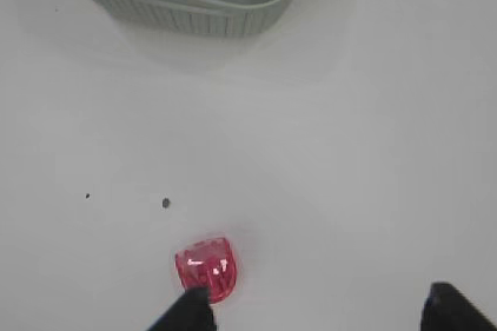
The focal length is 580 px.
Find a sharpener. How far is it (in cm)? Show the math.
Position in the image: (207, 269)
Endpoints: (198, 241), (218, 301)
Apparent size = √((218 − 198)² + (301 − 241)²) = 63 px
True size ≈ 4.1 cm
Distance from the camera = focal length × true size ÷ apparent size = 580 × 4.1 ÷ 63 = 37.7 cm
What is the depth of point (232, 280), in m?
0.38
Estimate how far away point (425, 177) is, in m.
0.42
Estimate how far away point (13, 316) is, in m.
0.37
